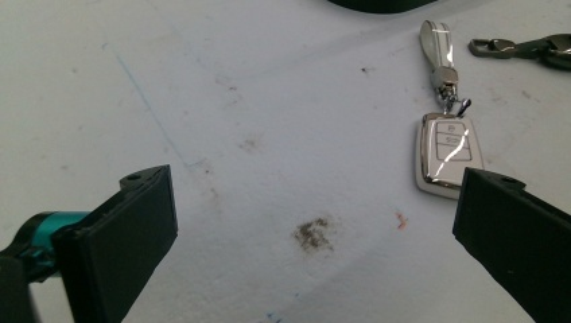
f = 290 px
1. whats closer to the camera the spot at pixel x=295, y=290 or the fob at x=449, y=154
spot at pixel x=295, y=290
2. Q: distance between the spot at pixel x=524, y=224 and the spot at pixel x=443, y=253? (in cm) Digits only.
11.0
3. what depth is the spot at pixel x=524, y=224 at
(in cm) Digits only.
7.2
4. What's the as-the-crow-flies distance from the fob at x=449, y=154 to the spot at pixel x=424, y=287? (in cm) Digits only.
8.6
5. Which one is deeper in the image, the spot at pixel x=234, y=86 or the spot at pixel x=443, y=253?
spot at pixel x=234, y=86
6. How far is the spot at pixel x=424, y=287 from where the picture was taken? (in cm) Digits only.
15.8
